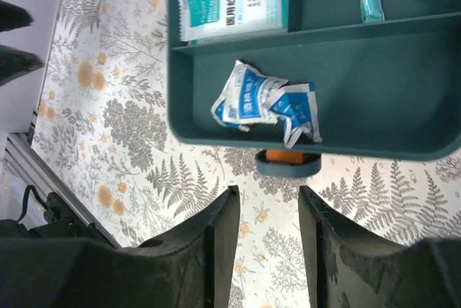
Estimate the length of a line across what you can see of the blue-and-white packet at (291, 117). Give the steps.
Physical size ≈ 4.1 cm
Edges: (287, 86), (295, 143)
Size in pixels = sqrt((295 - 287)^2 + (143 - 86)^2) = 58 px
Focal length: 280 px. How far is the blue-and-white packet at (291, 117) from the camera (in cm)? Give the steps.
Distance = focal length * physical size / size in pixels = 280 * 4.1 / 58 = 19.8 cm
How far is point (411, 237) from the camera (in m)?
0.278
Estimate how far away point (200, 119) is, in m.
0.247
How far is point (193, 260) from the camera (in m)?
0.063
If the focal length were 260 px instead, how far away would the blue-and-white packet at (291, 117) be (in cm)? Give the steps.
Distance = focal length * physical size / size in pixels = 260 * 4.1 / 58 = 18.4 cm
